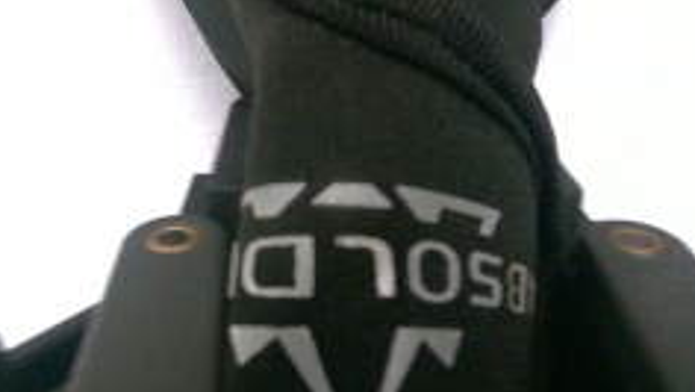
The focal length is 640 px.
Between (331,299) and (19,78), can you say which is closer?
(331,299)

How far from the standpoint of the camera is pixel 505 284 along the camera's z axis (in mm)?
73

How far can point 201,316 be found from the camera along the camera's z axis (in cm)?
6.8

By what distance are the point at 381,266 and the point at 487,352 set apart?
0.049ft

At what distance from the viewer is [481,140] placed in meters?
0.07

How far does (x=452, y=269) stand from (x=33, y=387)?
0.05 m

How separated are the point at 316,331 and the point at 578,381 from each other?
33mm

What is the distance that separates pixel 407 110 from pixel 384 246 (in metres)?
0.02

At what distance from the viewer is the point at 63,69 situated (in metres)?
0.13

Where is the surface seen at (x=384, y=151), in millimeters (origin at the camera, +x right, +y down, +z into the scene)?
(4, -5, 71)

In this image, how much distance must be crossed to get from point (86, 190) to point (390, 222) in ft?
0.26

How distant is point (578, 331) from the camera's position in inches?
3.09

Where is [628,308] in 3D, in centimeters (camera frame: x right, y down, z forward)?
(3.0, 1.2, 7.0)

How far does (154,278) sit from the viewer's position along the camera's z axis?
0.242 feet

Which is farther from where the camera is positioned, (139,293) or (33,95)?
(33,95)

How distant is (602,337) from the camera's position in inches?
2.84

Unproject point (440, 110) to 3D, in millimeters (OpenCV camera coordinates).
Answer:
(11, -10, 74)

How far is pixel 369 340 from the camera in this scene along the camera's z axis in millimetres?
66

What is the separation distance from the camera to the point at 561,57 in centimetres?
13.7

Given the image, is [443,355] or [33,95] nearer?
[443,355]
